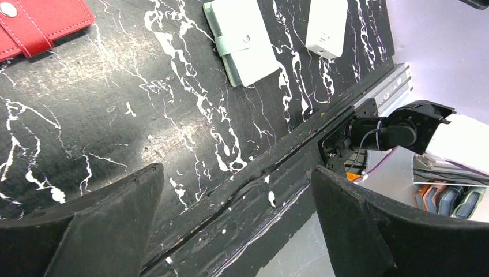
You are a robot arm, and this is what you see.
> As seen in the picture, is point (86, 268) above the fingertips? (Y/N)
N.
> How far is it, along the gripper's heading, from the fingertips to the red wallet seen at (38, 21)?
4.5 in.
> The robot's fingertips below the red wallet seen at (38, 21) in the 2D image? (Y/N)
Y.
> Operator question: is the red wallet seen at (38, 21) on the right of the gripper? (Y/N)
N.
